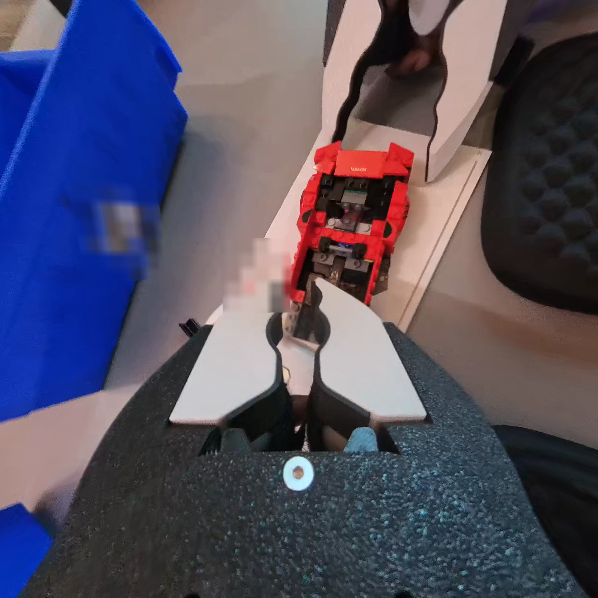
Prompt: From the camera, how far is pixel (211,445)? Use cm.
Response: It's roughly 6.1 cm from the lens.

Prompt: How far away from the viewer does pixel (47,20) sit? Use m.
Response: Roughly 0.348 m.

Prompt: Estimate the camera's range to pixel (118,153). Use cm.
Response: Roughly 18.2 cm from the viewpoint.

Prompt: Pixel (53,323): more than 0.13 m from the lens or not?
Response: yes

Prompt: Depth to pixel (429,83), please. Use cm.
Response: Depth: 20.1 cm.

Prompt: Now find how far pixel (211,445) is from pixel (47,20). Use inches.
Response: Close to 23.9 in.

